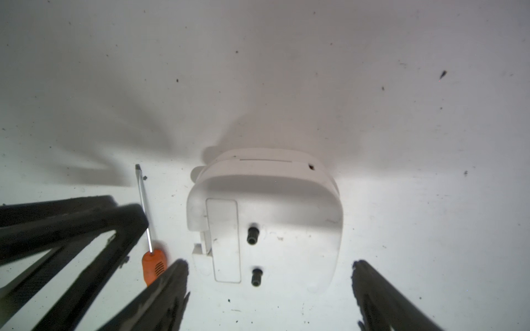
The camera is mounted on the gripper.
To bring the fingertips to the shut rectangular cover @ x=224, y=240, the gripper must move 2.6 cm left, 0.1 cm up and 1.7 cm forward.
The up/down move of the end effector in its own frame that lines it up with the white alarm is 2.4 cm up.
The Euclidean distance from the gripper fingertips to the orange-handled screwdriver is 11.9 cm.
Along the gripper's pointing direction, the white alarm lies ahead of the fingertips by 1.8 cm.
To line the gripper up with the white alarm, it needs to move 0.2 cm left.
